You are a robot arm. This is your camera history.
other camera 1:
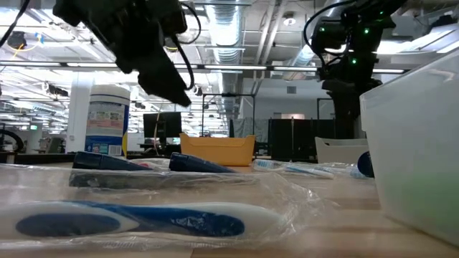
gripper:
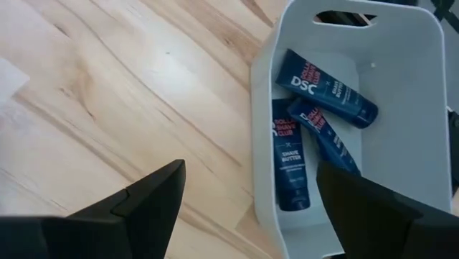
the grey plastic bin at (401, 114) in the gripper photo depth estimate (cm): 20.8
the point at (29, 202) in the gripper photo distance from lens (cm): 18.3
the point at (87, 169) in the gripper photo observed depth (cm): 19.4
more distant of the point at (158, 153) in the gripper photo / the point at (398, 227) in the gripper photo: point at (158, 153) in the gripper photo
